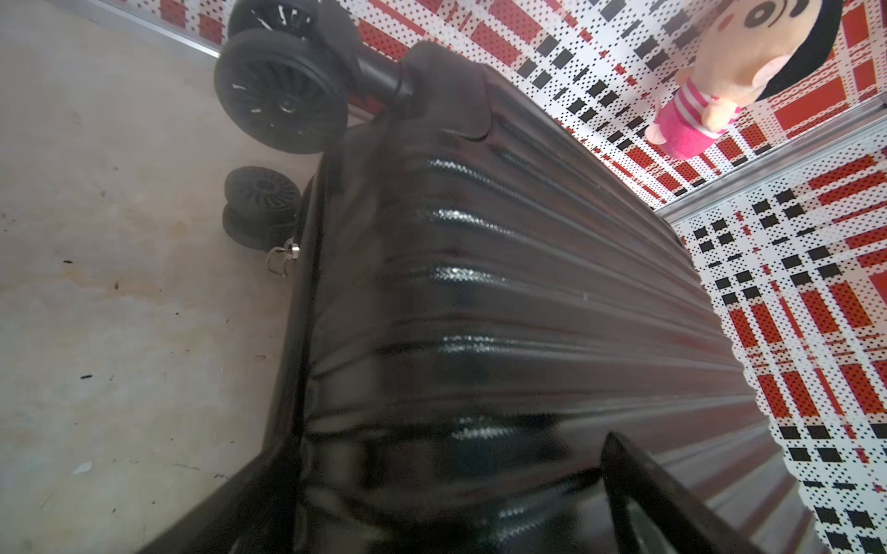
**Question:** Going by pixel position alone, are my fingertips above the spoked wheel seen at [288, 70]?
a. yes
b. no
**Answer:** b. no

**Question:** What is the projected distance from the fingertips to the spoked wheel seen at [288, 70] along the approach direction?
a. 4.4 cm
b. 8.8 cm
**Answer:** b. 8.8 cm

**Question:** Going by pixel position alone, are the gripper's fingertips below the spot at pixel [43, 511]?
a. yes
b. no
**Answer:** b. no

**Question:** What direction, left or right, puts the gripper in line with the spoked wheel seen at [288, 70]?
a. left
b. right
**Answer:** a. left

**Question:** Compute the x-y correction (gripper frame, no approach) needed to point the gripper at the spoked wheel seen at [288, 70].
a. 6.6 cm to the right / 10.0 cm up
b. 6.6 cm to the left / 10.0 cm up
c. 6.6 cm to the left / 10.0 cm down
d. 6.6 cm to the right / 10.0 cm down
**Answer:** b. 6.6 cm to the left / 10.0 cm up

